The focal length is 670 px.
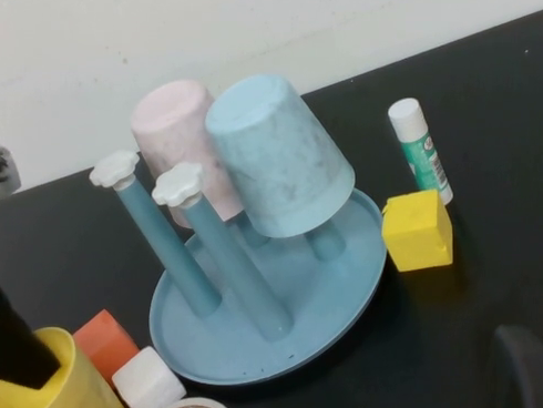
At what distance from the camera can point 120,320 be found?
0.45 metres

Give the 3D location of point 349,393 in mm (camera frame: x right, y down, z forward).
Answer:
(39, 94, 335)

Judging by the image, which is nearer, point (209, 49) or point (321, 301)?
point (321, 301)

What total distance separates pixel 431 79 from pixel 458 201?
13.4 cm

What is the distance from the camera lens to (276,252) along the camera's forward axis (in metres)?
0.43

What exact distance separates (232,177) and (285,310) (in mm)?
81

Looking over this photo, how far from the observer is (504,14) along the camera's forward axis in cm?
50.9

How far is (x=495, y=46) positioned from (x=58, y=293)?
37.3 centimetres

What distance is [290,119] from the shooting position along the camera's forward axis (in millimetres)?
345

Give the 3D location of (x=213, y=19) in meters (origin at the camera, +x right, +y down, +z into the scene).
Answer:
(-0.046, -0.146, 0.525)

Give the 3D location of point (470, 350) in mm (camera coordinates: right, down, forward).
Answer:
(95, 70, 323)

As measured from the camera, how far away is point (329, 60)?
0.54 meters

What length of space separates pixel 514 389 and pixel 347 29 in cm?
45.8

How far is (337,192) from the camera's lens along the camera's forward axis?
36.7 cm

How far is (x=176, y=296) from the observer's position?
17.01 inches

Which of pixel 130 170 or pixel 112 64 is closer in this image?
pixel 130 170

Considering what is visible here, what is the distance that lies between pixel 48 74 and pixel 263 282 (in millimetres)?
317

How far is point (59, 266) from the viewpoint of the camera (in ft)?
1.75

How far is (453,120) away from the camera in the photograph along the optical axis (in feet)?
1.48

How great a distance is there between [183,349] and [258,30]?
0.864 feet
